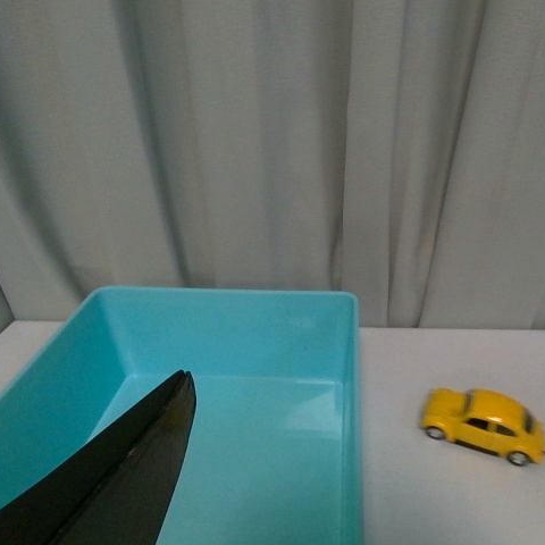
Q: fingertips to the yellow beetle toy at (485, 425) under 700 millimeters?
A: yes
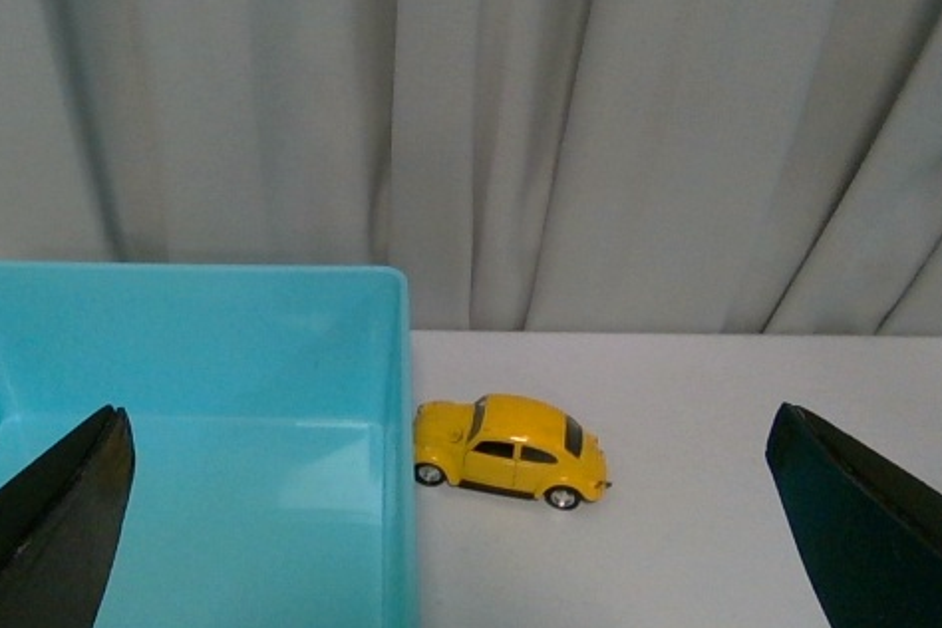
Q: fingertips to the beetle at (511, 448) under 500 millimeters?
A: yes
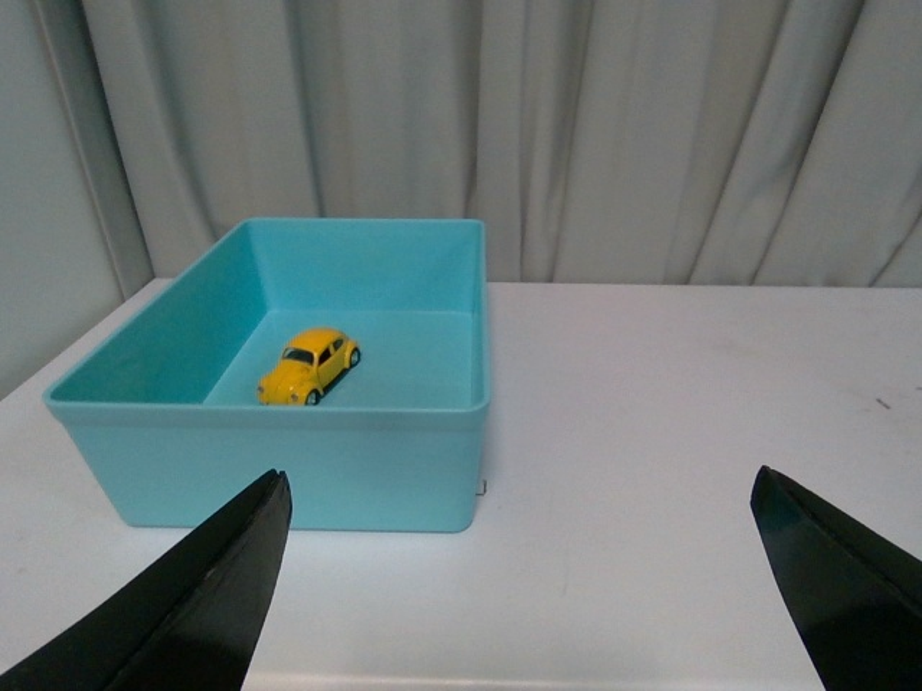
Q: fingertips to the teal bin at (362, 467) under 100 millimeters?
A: no
